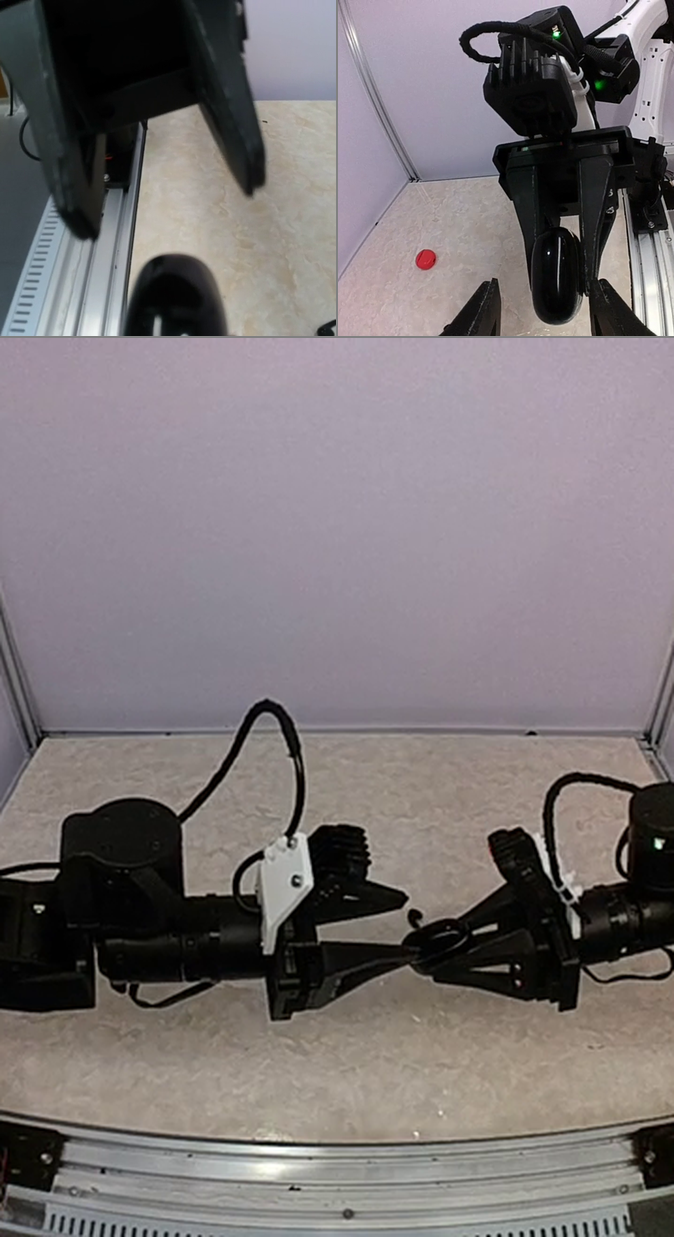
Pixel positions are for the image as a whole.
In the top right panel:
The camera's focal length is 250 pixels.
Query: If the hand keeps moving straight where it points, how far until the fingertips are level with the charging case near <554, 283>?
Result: About 0.4 in.
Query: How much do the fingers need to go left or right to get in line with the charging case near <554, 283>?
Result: 0.2 in right, roughly.
